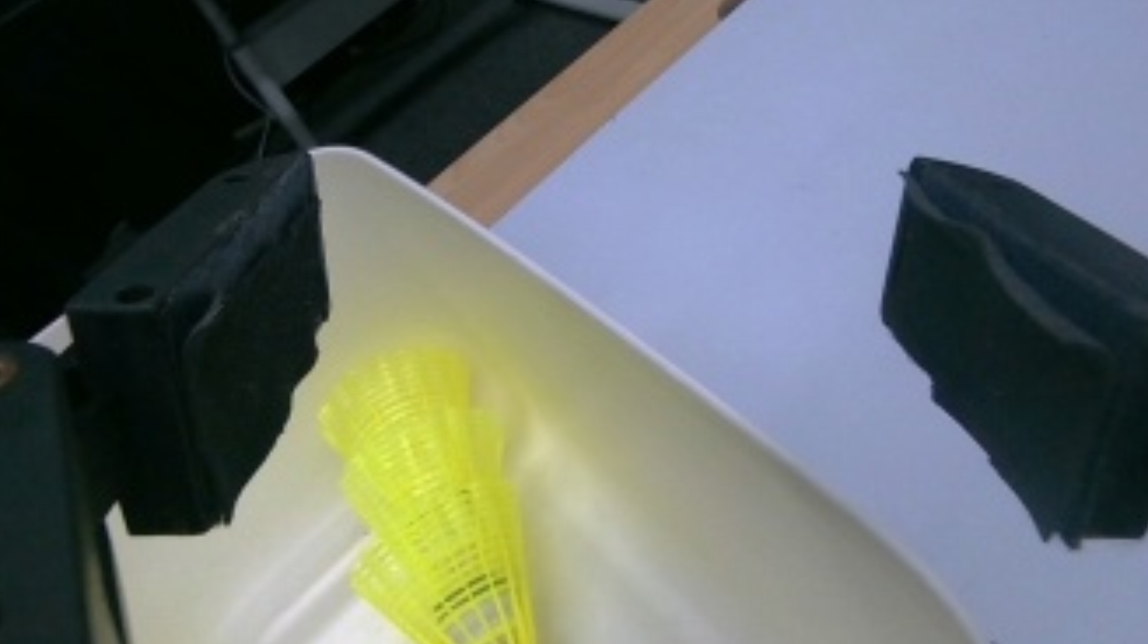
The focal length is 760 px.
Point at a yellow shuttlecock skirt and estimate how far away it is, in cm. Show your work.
Location: (442, 568)
Edges: (366, 521), (513, 490)
Size in pixels = √((513 - 366)² + (521 - 490)²) = 150 px
Actual size ≈ 5.5 cm
Distance from the camera = focal length · actual size / size in pixels = 760 · 5.5 / 150 = 27.9 cm
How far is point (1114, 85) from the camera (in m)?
0.350
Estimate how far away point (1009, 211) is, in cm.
8.4
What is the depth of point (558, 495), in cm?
30.3
